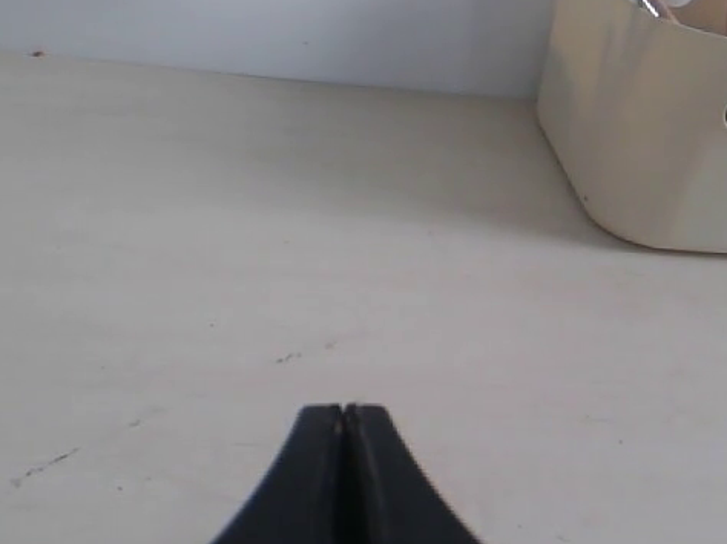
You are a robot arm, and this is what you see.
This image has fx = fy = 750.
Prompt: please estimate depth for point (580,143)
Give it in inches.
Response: It's about 20.8 in away.

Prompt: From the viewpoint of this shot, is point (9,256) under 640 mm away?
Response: yep

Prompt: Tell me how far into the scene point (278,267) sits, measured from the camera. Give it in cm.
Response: Somewhere near 44.3 cm.

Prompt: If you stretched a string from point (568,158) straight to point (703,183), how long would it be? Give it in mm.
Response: I get 112 mm.

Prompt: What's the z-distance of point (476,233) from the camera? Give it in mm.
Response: It's about 495 mm away.

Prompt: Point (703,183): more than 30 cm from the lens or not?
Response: yep

